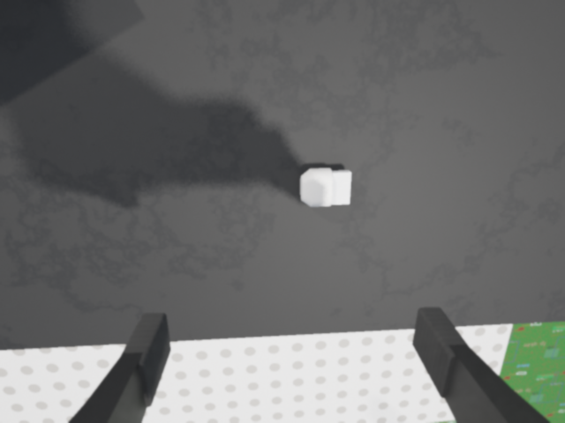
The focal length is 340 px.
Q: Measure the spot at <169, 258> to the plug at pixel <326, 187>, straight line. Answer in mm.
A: About 123 millimetres.
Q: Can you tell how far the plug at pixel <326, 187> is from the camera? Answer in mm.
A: About 220 millimetres.
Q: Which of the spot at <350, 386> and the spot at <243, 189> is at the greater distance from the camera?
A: The spot at <350, 386>.
